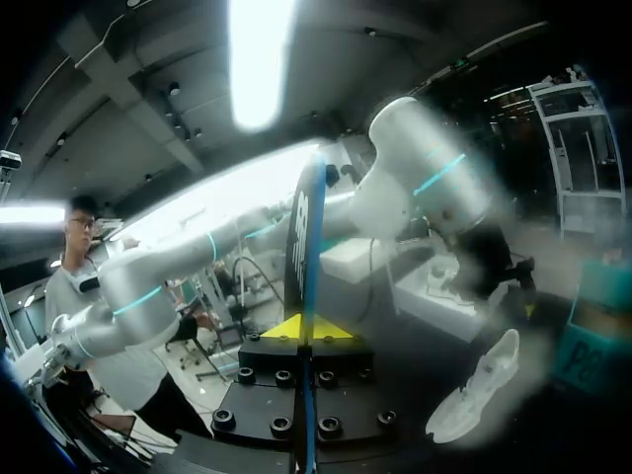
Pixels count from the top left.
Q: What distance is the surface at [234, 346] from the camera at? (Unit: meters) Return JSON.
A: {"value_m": 1.668}
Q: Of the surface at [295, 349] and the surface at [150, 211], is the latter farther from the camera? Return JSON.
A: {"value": true}
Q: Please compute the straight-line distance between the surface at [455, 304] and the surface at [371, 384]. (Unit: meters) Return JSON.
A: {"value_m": 0.745}
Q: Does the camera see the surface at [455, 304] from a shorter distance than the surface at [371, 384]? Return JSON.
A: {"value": false}
